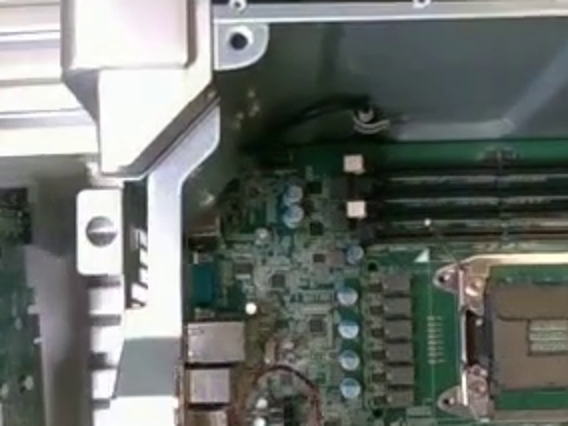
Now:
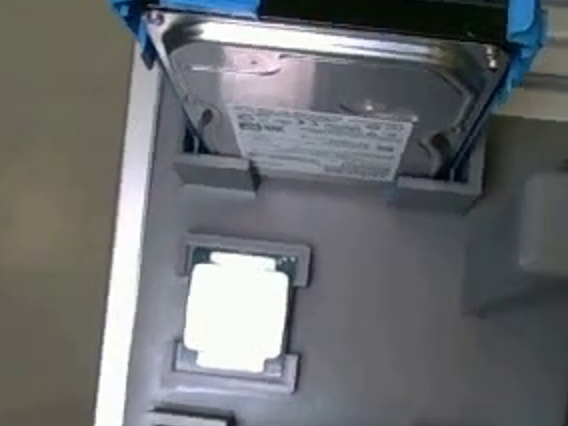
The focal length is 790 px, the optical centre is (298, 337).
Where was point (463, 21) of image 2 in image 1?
out of view
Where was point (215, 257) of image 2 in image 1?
out of view
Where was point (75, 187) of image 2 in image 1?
out of view
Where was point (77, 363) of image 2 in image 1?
out of view
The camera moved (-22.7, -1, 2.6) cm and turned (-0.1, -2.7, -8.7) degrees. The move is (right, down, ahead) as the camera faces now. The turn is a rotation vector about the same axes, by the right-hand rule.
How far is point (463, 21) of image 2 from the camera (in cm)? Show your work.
Match in image 1: out of view, so can't triangulate
Depth by eye: about 20.3 cm
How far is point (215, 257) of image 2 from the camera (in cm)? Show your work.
Match in image 1: out of view, so can't triangulate
Depth by eye: about 34.0 cm
